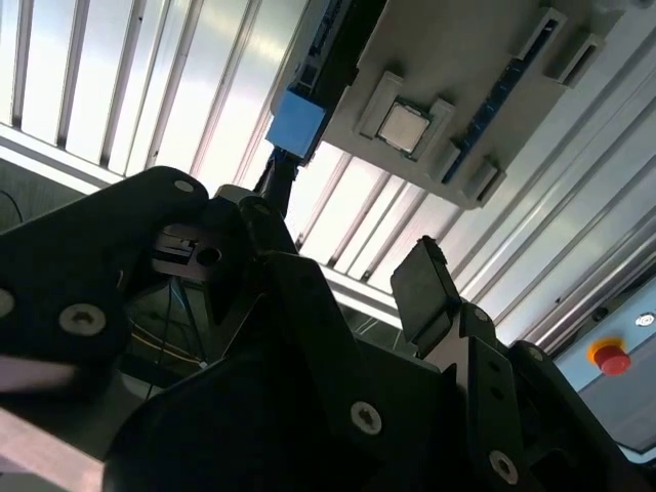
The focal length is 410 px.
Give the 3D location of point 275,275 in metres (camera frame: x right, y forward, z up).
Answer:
(-0.011, 0.084, -0.006)

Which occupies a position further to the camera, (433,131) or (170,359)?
(170,359)

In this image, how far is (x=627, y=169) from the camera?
14.11 inches

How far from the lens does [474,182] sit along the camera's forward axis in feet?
1.153

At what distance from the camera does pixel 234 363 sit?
2.77 inches

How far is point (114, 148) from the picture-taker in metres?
0.372

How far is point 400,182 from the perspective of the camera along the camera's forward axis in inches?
14.80

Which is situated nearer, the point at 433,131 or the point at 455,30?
the point at 455,30

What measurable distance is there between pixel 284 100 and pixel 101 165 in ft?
0.902

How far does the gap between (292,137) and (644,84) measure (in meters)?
0.309

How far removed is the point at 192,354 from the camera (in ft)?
5.378

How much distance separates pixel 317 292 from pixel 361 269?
345 mm

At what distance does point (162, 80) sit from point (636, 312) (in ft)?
1.600

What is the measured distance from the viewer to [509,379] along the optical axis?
91mm

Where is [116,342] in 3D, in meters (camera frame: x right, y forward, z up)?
(-0.032, 0.061, -0.015)

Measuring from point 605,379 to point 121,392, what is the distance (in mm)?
527

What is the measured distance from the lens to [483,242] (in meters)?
0.405

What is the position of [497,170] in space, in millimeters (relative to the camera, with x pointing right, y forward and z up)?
(144, 339, 62)

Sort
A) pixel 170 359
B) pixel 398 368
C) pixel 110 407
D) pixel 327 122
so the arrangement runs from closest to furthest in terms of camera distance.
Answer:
1. pixel 110 407
2. pixel 398 368
3. pixel 327 122
4. pixel 170 359

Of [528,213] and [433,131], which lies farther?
[528,213]

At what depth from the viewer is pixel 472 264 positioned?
420 millimetres

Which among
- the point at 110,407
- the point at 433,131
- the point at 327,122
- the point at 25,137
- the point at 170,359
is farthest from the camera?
the point at 170,359

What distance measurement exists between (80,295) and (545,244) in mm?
425
